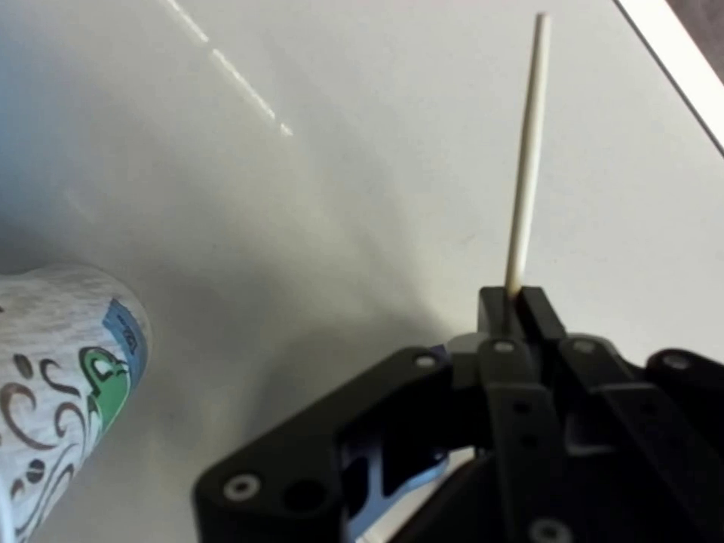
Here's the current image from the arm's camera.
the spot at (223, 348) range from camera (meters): 0.23
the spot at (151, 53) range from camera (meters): 0.21
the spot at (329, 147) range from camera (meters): 0.21
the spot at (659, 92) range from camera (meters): 0.20
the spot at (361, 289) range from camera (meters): 0.22
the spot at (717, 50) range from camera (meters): 0.99
